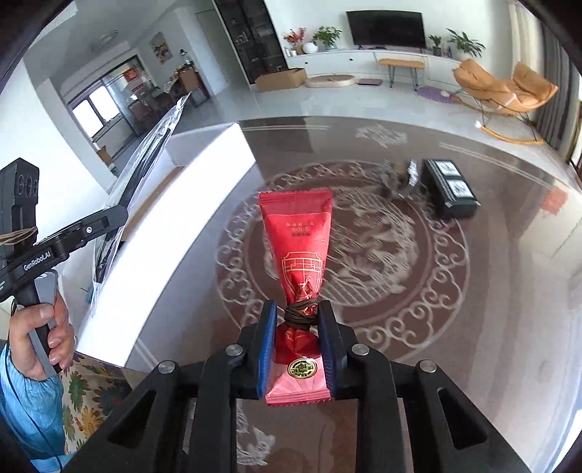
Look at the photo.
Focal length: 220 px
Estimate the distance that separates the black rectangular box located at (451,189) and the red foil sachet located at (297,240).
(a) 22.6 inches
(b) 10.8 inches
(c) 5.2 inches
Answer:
b
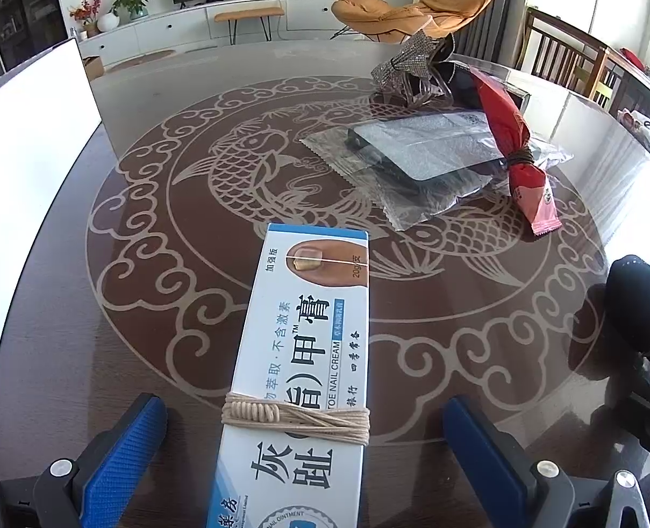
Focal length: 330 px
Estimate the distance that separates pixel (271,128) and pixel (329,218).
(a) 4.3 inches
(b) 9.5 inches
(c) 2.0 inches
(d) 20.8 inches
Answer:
a
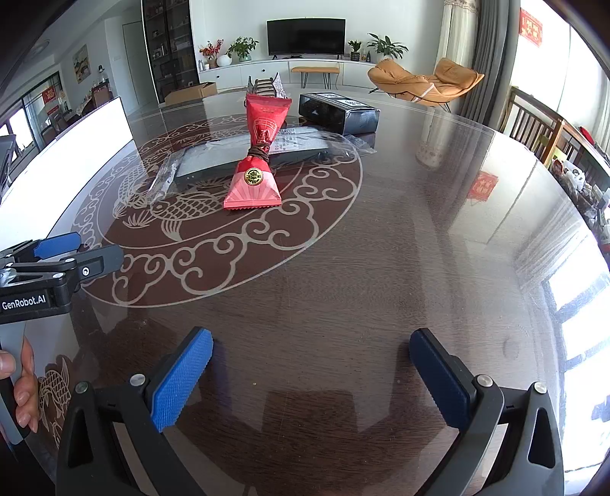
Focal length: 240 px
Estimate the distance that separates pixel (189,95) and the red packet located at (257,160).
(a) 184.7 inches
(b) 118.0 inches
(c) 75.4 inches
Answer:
b
